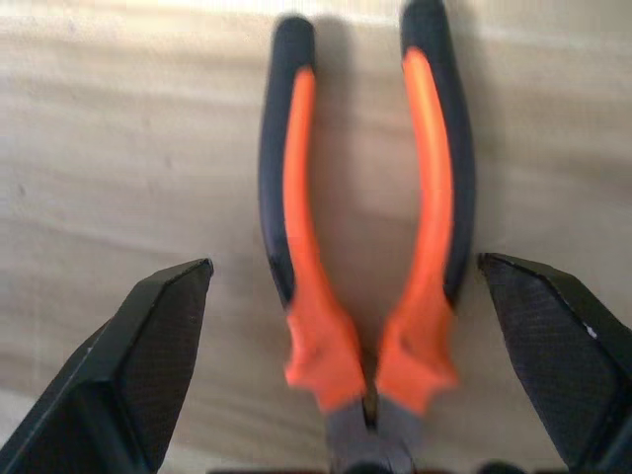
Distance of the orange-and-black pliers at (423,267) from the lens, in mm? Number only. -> 93
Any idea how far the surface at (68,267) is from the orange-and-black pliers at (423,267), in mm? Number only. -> 107
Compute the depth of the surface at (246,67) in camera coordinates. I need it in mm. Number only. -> 110
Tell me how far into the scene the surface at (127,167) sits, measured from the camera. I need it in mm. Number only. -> 117
